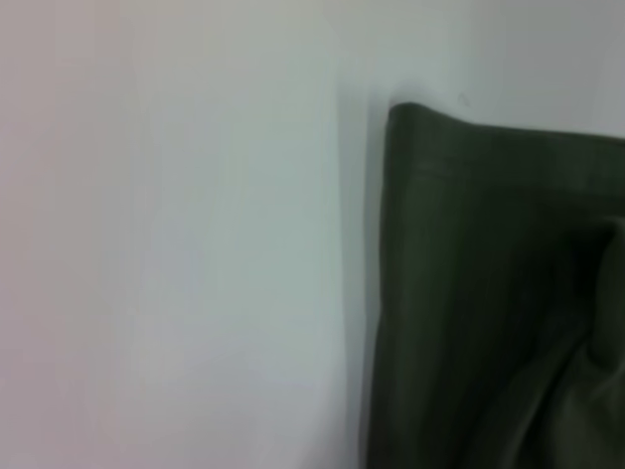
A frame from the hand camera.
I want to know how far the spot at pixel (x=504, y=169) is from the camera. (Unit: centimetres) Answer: Roughly 21 cm from the viewpoint.
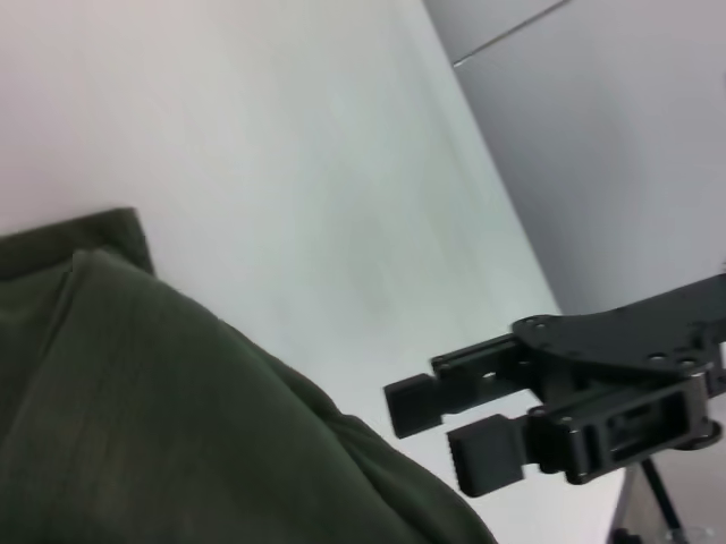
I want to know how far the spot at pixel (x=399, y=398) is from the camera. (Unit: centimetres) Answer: Roughly 24 cm from the viewpoint.
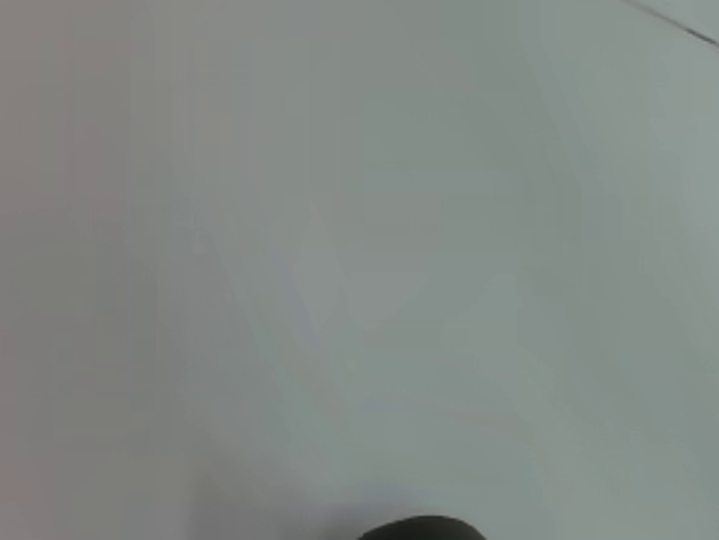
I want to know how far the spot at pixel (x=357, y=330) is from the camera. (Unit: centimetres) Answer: Roughly 34 cm from the viewpoint.
